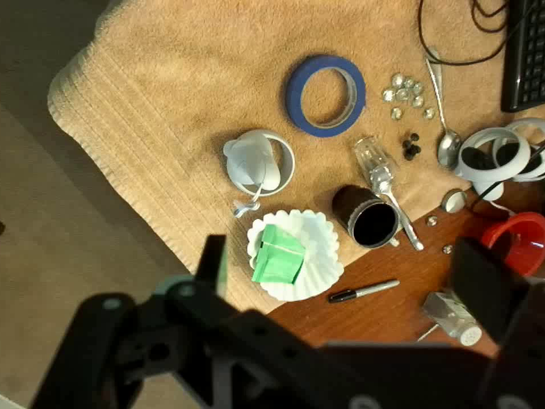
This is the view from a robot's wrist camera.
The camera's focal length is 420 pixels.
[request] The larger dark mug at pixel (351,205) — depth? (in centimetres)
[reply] It's roughly 59.7 cm from the lens.
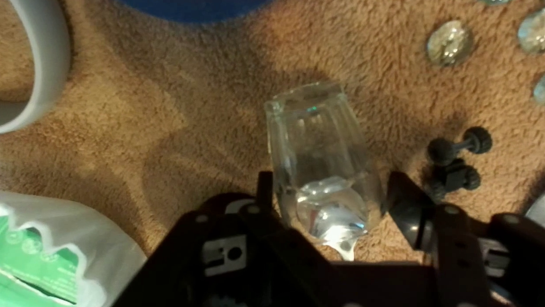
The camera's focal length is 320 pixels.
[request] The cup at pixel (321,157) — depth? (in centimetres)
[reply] It's roughly 14.2 cm from the lens.
